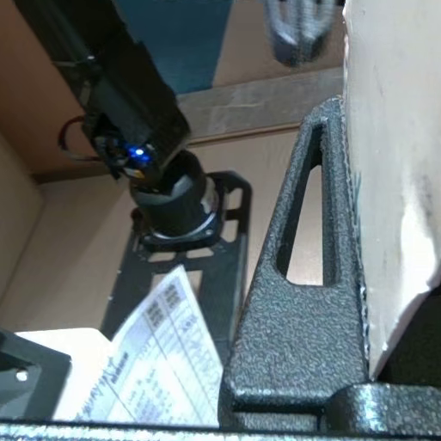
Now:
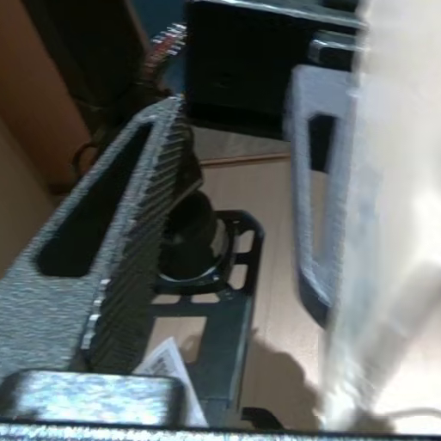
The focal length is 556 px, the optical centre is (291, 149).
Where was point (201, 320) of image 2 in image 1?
[197, 273]
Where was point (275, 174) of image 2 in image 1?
[257, 144]
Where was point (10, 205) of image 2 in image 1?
out of view
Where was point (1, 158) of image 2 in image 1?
out of view
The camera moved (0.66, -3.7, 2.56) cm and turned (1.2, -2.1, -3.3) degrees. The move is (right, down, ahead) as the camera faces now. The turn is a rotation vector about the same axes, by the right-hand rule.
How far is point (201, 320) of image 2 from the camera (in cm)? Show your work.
Match in image 1: (197, 273)
Lens distortion: small
Corrected for the turn = (197, 273) rotated by (-1.2, 2.1, 3.3) degrees = (210, 279)
Shift in y = 279 - 320 = -41 px
Pixels from centre = 279 - 149 = 130 px
Depth = (focal length * move down - pixels from centre * move ahead) / shift = (556 * (-3.7) - 130 * 2.56) / (-41) = (-2057.2 - 332.8) / (-41) = -2390 / (-41) = 58.3 cm
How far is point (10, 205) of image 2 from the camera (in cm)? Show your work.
Match in image 1: out of view, so can't triangulate
Depth ≈ 124.4 cm
